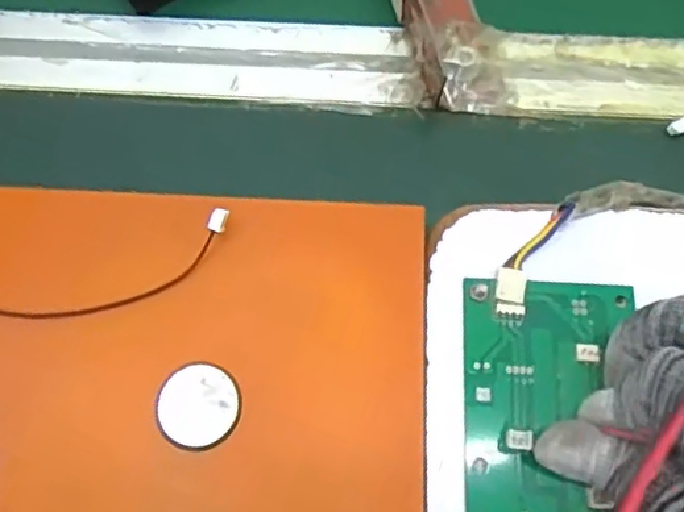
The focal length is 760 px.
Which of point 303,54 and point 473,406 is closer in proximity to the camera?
point 473,406

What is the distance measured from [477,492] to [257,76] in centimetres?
19.9

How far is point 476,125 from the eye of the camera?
0.340 meters

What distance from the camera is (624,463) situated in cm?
25.3

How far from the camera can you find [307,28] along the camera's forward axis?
1.153ft

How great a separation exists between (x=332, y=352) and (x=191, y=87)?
14.3 cm

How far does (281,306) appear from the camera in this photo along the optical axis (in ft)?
0.944

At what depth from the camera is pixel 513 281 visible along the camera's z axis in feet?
0.957

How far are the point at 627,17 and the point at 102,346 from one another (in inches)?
17.74

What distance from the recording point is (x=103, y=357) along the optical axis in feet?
0.918

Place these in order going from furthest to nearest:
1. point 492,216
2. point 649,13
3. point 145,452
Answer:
point 649,13, point 492,216, point 145,452

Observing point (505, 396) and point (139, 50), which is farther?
point (139, 50)

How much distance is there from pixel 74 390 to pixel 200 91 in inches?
5.62

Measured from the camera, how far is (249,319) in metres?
0.286

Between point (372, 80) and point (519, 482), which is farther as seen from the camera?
point (372, 80)

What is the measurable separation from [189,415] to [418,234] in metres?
0.108

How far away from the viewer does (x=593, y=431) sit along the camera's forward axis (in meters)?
0.258

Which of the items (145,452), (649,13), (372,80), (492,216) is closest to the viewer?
(145,452)

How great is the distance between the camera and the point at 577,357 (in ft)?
0.938

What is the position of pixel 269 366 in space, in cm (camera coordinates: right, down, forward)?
(-2.6, 3.9, 28.3)

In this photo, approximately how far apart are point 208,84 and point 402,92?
8.9 centimetres

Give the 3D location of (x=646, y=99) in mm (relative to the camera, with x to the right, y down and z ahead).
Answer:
(140, -72, 341)

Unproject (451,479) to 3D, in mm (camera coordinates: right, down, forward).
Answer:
(38, 78, 278)
